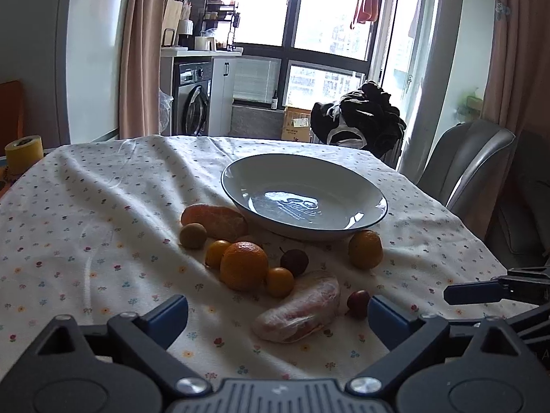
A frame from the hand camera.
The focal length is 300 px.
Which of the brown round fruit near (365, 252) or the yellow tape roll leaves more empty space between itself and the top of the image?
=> The brown round fruit
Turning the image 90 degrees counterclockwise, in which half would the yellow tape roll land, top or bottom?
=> Bottom
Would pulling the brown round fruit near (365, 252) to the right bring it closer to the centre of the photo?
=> No
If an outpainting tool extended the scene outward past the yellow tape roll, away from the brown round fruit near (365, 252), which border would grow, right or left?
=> Left
